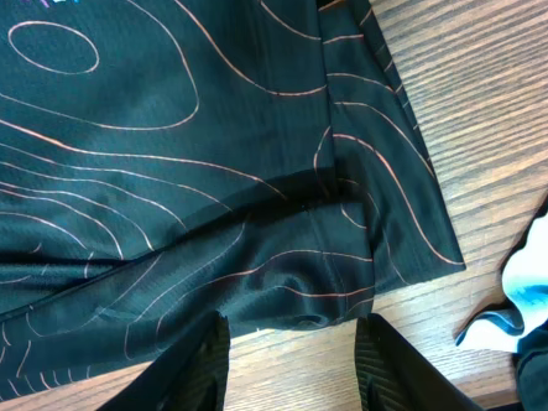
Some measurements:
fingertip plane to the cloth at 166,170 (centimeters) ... 6.9
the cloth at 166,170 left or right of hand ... left
